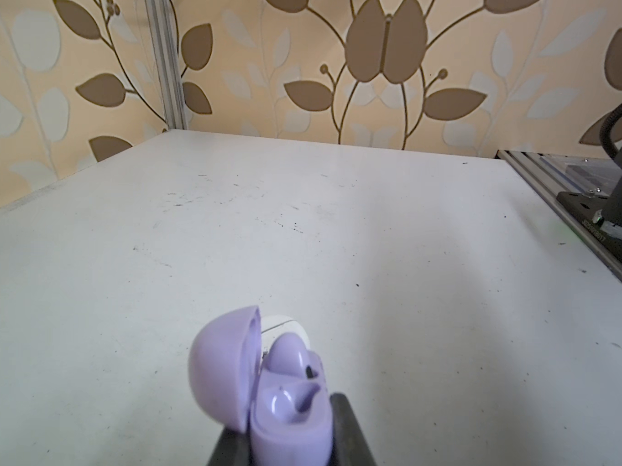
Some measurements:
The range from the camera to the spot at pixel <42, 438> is 16.4 centimetres.
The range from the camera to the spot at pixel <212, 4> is 63.0 centimetres.
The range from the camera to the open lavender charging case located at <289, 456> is 6.7 centimetres.
